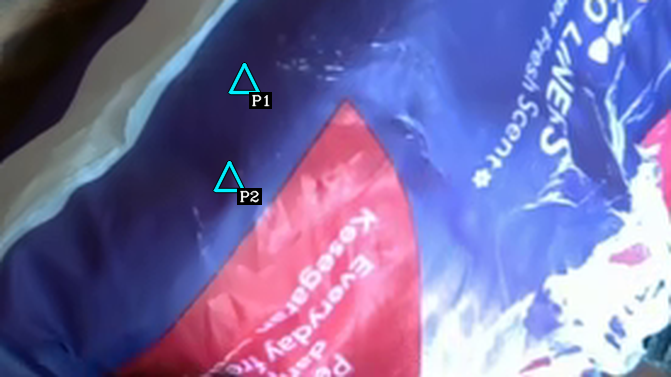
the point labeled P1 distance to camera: 4 in
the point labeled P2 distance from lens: 4 in
